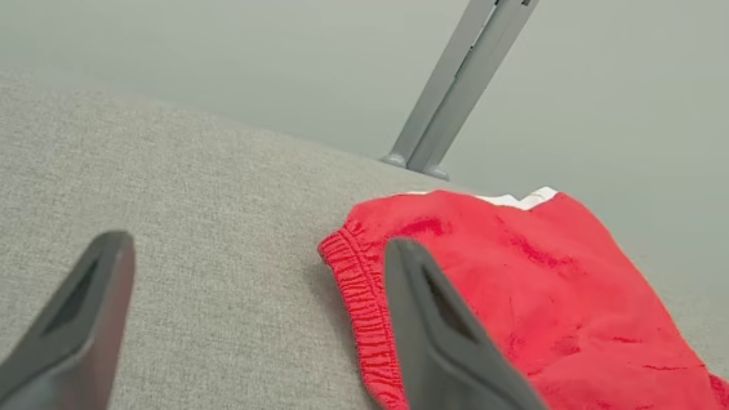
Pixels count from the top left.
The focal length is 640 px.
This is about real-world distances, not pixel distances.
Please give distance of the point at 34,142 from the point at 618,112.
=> 72.8 centimeters.
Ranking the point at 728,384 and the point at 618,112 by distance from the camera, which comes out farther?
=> The point at 618,112.
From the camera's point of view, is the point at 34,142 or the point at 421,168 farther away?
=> The point at 421,168.
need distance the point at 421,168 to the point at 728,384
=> 49.7 centimeters.
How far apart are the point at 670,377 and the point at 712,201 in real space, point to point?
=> 67.6 centimeters.
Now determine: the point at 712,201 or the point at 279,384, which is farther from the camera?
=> The point at 712,201.
